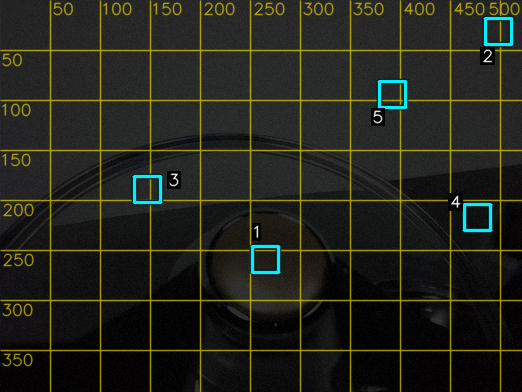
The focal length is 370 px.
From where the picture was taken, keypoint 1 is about 10.9 centimetres away.
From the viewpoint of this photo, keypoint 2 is 75.5 centimetres away.
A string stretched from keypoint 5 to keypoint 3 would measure 57.7 centimetres.
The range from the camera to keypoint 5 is 79.4 centimetres.
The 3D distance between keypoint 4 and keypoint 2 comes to 38.1 centimetres.
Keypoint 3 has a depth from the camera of 83.9 centimetres.
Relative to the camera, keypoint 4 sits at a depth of 77.8 centimetres.
